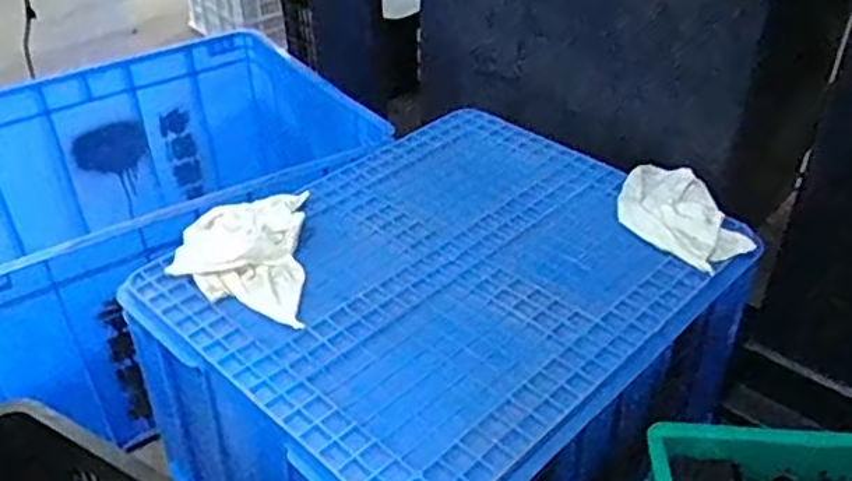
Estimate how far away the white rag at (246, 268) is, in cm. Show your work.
Edges: (164, 270), (305, 270)
Actual size ~ 15.3 cm
Size in pixels = 305 - 164 = 141 px
Focal length ~ 780 px
Distance from the camera = focal length * actual size / size in pixels = 780 * 15.3 / 141 = 84.6 cm
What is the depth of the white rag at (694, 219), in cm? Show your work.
Edges: (631, 170), (724, 261)
Actual size ~ 15.0 cm
Size in pixels = sqrt((724 - 631)**2 + (261 - 170)**2) = 130 px
Distance from the camera = focal length * actual size / size in pixels = 780 * 15.0 / 130 = 90.0 cm
